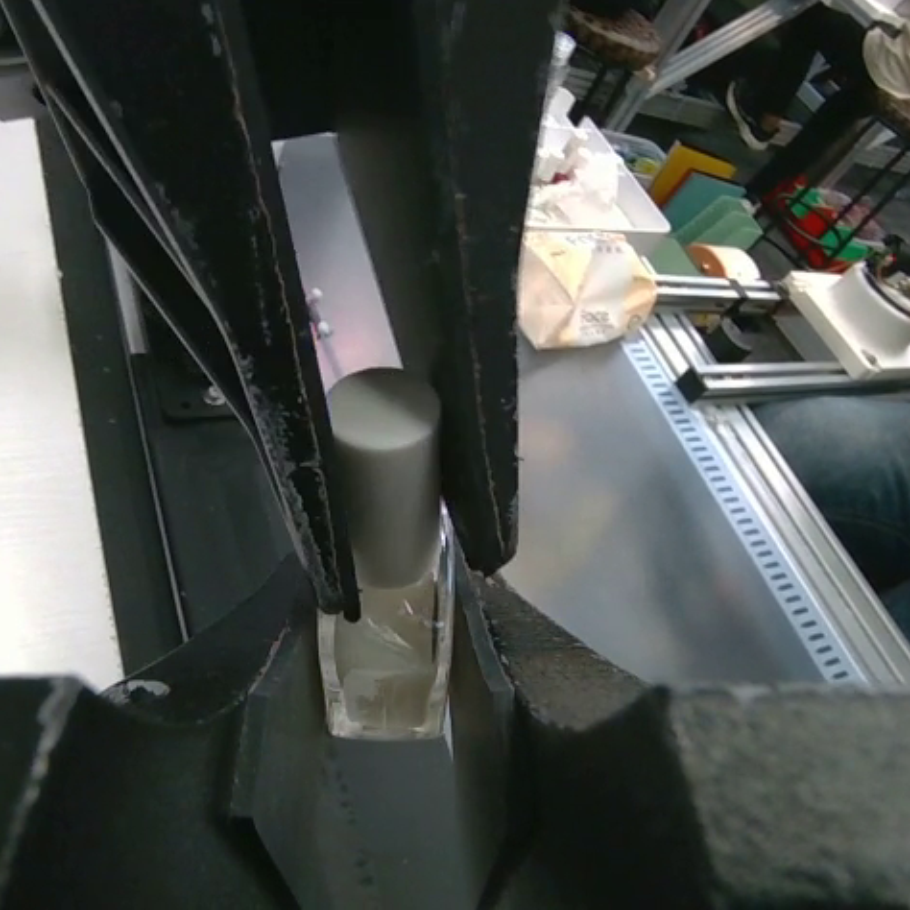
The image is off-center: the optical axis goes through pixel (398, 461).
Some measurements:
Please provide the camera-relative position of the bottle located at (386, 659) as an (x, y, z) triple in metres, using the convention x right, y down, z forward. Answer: [-0.002, 0.031, 0.118]
